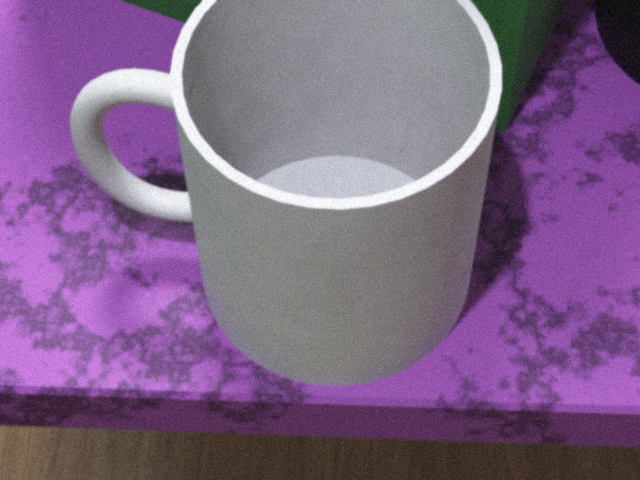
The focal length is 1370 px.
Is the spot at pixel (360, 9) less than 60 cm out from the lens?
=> Yep.
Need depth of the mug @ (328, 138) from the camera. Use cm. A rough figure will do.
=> 47 cm.
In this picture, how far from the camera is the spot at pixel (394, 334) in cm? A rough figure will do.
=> 42 cm.
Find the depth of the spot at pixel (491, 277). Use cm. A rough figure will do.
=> 46 cm.
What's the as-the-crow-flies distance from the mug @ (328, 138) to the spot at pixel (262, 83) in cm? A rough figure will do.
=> 5 cm.
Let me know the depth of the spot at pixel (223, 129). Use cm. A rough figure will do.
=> 44 cm.
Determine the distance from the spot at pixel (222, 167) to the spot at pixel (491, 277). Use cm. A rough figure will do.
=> 14 cm.
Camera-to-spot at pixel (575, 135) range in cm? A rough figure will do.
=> 49 cm.
